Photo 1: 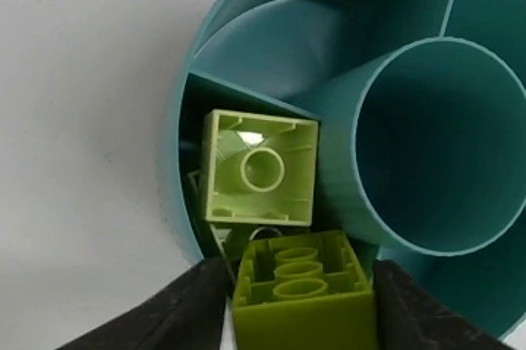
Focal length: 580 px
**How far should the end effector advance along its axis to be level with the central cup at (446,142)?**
Approx. 6.8 centimeters.

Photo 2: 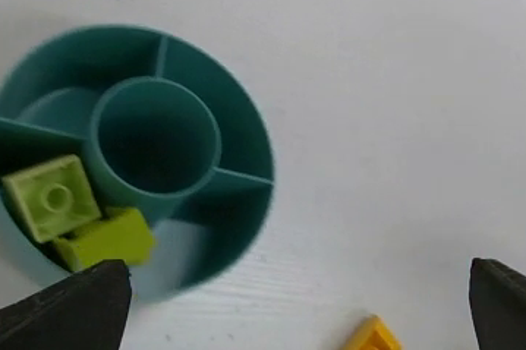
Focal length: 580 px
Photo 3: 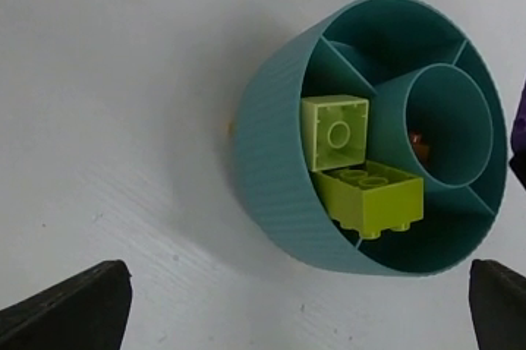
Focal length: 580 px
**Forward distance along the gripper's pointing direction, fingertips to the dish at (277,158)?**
The dish at (277,158): 11.3 centimeters.

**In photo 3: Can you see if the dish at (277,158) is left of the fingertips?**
yes

